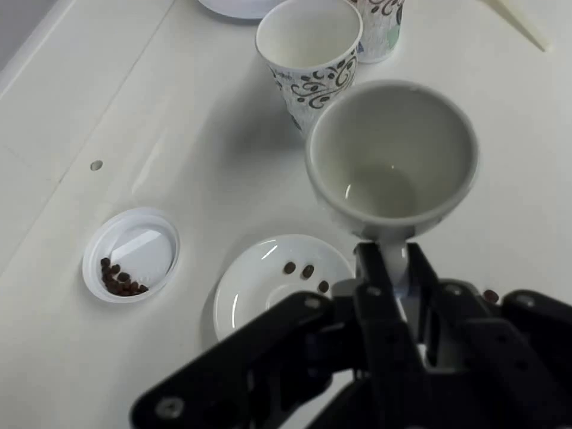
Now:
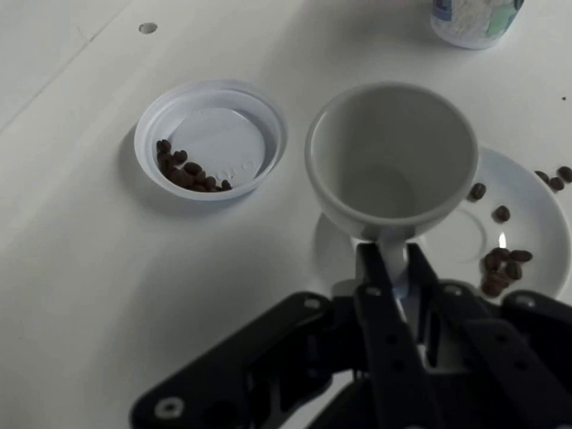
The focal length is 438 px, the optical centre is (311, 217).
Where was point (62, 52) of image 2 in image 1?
[38, 199]
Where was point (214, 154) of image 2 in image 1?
[137, 264]
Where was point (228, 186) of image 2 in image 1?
[145, 288]
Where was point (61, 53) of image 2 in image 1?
[38, 201]
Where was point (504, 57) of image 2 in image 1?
hidden
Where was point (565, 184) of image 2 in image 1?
hidden
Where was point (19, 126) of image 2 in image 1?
[16, 258]
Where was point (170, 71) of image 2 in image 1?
[111, 200]
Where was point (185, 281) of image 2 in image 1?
[118, 359]
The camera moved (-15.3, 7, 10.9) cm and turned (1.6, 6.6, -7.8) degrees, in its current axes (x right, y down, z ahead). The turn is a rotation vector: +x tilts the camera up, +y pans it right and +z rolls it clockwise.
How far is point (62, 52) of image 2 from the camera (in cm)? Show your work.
Same point in image 1: (38, 199)
Lens distortion: small
With the camera's turn undone = (38, 199) rotated by (-1.6, -6.6, 7.8) degrees = (-32, 167)
Parallax in y = 167 - 52 = 115 px
Pixels from centre = 167 - 217 = -50 px
Depth = (focal length * move down - pixels from centre * move ahead) / parallax = (438 * 7 - (-50) * 10.9) / 115 = (3066 - (-545)) / 115 = 3611 / 115 = 31.4 cm
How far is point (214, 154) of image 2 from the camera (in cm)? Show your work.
Same point in image 1: (137, 264)
Lens distortion: small
With the camera's turn undone = (137, 264) rotated by (-1.6, -6.6, 7.8) degrees = (69, 250)
Parallax in x = 69 - 214 = -145 px
Pixels from centre = 69 - 311 = -242 px
Depth = (focal length * move right - pixels from centre * move ahead) / parallax = (438 * (-15.3) - (-242) * 10.9) / (-145) = (-6701.4 - (-2637.8)) / (-145) = -4063.6 / (-145) = 28.0 cm
